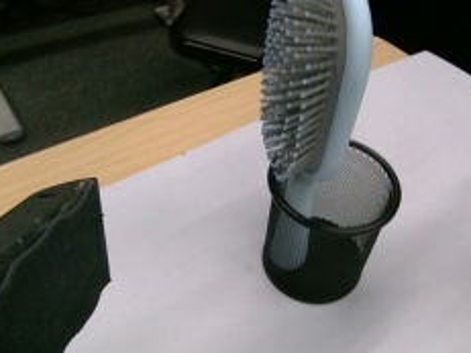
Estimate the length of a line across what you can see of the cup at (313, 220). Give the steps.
Real size ≈ 7.8 cm
Edge pixels: (269, 218), (383, 225)
Apparent size = √((383 - 269)² + (225 - 218)²) = 114 px
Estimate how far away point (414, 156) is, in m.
0.472
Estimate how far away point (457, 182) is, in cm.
45.3
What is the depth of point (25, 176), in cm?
42.2
